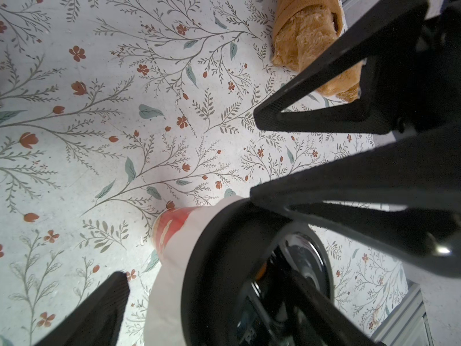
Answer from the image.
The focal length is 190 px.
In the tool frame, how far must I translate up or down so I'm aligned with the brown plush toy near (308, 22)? 143 millimetres up
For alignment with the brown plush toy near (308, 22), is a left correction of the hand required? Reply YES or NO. NO
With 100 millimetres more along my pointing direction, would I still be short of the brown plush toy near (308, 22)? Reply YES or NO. YES
